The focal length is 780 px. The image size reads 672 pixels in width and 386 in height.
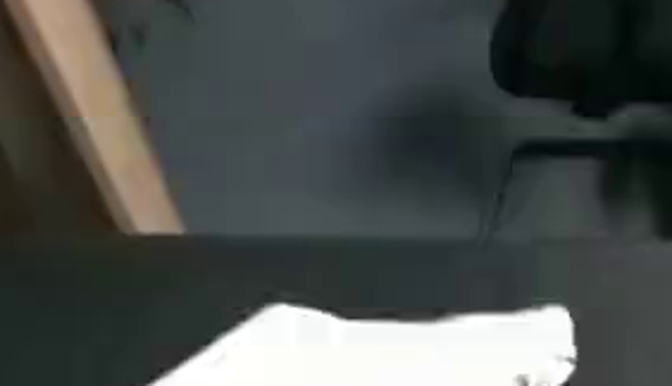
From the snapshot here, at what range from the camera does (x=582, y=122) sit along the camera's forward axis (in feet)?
6.873

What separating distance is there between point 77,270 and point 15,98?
32.16 inches

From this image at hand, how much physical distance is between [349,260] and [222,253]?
65mm

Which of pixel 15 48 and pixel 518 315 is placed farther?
pixel 15 48

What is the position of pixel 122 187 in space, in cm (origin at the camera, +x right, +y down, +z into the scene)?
(-26.5, -0.6, 107.3)

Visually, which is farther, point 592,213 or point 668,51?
point 592,213

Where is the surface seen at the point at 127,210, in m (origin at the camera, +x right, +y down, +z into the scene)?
(-0.256, 0.024, 1.059)

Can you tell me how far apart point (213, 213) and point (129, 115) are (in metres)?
0.713

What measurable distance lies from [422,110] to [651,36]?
43.76 inches

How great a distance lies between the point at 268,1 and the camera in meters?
3.353

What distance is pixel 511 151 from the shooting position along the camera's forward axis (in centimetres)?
204.1

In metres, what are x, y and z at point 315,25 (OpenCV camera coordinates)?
(-0.062, -0.639, 3.070)

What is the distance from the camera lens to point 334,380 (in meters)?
0.297

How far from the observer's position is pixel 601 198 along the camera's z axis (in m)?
1.779

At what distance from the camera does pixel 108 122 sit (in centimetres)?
114.4

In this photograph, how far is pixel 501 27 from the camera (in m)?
1.464

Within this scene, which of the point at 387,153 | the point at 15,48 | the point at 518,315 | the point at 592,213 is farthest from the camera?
the point at 387,153

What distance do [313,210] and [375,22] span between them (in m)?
1.241

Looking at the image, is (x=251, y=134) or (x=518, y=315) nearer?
(x=518, y=315)

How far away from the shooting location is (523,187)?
1884mm

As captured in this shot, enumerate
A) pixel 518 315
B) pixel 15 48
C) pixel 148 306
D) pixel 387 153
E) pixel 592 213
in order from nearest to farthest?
pixel 518 315 < pixel 148 306 < pixel 15 48 < pixel 592 213 < pixel 387 153

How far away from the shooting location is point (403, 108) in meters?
2.354

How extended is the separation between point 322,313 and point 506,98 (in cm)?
206.4
